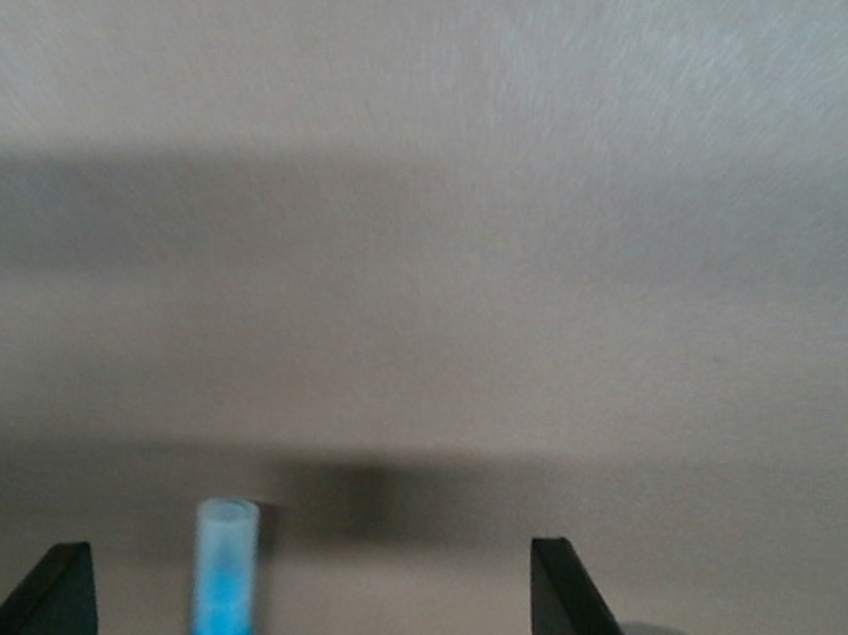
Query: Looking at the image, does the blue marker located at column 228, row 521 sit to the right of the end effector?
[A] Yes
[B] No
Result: [B]
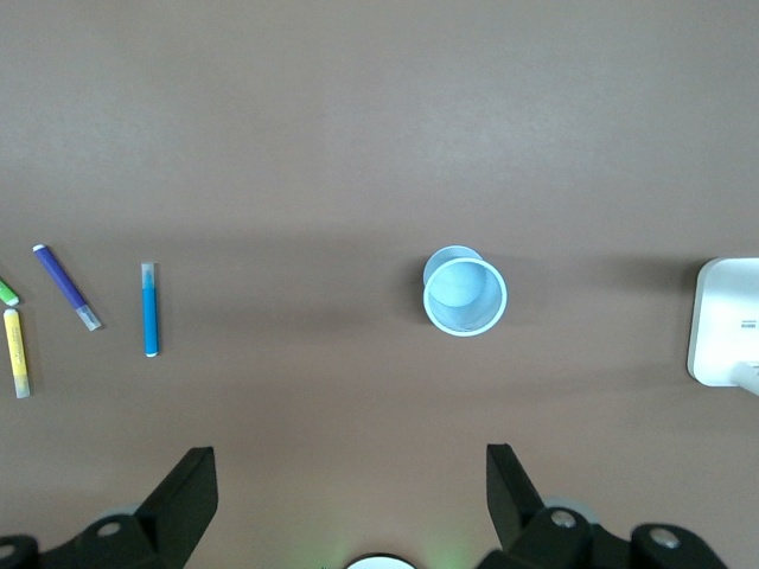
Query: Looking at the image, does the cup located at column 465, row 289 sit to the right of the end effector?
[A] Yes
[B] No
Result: [A]
